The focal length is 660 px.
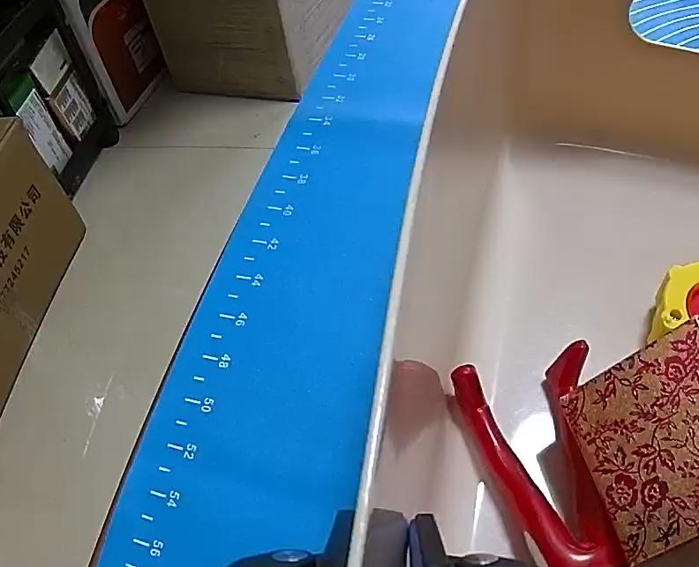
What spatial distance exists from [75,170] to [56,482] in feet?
1.666

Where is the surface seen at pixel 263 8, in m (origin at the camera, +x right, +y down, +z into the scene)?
(-0.129, -0.408, 0.908)

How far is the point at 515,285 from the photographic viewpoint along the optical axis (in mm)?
260

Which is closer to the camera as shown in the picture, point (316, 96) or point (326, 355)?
point (326, 355)

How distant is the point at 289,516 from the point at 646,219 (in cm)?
19.7

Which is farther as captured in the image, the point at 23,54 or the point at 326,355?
the point at 23,54

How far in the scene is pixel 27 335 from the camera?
82.6 centimetres

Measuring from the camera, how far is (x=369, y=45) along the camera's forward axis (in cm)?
36.9

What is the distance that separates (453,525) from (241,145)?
877mm

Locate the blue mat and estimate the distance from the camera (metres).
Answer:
[291, 289], 0.275 metres

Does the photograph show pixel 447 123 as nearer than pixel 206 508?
Yes

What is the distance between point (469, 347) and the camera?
238mm

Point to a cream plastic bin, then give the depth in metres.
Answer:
(450, 86), 0.171 metres

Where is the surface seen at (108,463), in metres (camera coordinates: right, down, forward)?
(-0.287, 0.204, 0.720)

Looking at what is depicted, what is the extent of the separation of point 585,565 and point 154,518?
15.3 cm

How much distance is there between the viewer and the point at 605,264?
0.262 m

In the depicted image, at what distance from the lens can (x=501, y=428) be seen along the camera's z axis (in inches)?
8.84

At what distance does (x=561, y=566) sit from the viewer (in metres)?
0.180

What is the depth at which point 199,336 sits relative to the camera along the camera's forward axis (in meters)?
0.267
